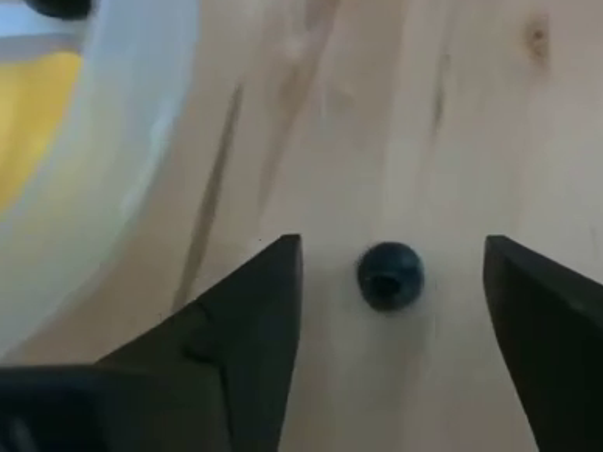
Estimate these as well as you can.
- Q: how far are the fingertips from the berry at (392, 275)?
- 1.0 cm
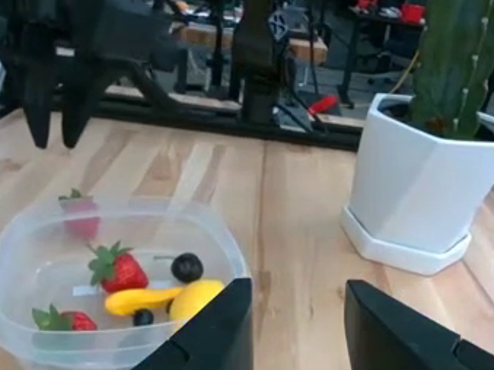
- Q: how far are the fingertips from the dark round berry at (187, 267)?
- 27.9 cm
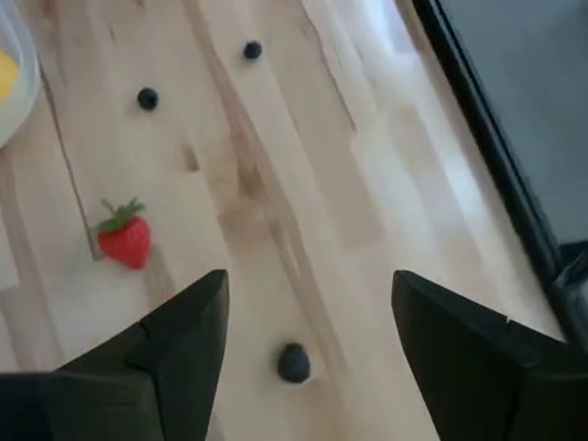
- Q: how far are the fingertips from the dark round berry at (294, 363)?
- 18.8 cm
